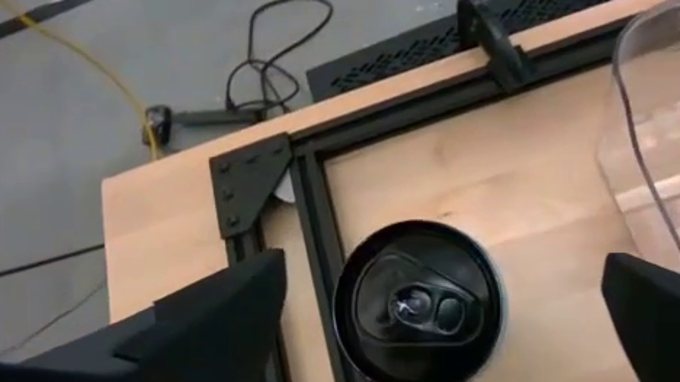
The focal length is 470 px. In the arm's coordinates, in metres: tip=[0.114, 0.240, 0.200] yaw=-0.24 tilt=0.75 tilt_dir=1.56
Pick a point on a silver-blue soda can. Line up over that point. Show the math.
Silver-blue soda can: pixel (417, 308)
Where the gripper would land: (465, 303)
Offset right in the image ≈ -0.015 m
Offset up in the image ≈ -0.002 m
Image right, in the arm's axes = (cos(yaw), sin(yaw)) = (cos(-0.24), sin(-0.24)) = (0.971, -0.238)
Image up, in the arm's axes = (-sin(yaw), cos(yaw)) = (0.238, 0.971)
Move = offset right × image right + offset up × image up = -0.015 × (0.971, -0.238) + (-0.002) × (0.238, 0.971) = (-0.015, 0.002) m
New position = tip + move = (0.114, 0.240) + (-0.015, 0.002) = (0.099, 0.242) m
Length of the move = √((-0.015)² + 0.002²) = 0.015 m
Lined up before the move (within 0.02 m)? 0.015 < 0.02, so yes
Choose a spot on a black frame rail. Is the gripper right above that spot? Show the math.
Black frame rail: pixel (305, 220)
Where the gripper would land: (465, 303)
Offset right in the image ≈ -0.114 m
Offset up in the image ≈ 0.077 m
Image right, in the arm's axes = (cos(yaw), sin(yaw)) = (cos(-0.24), sin(-0.24)) = (0.971, -0.238)
Image up, in the arm's axes = (-sin(yaw), cos(yaw)) = (0.238, 0.971)
Move = offset right × image right + offset up × image up = -0.114 × (0.971, -0.238) + 0.077 × (0.238, 0.971) = (-0.092, 0.102) m
New position = tip + move = (0.114, 0.240) + (-0.092, 0.102) = (0.022, 0.342) m
Length of the move = √((-0.092)² + 0.102²) = 0.137 m
Lined up (within 0.02 m)? 0.137 ≥ 0.02, so no
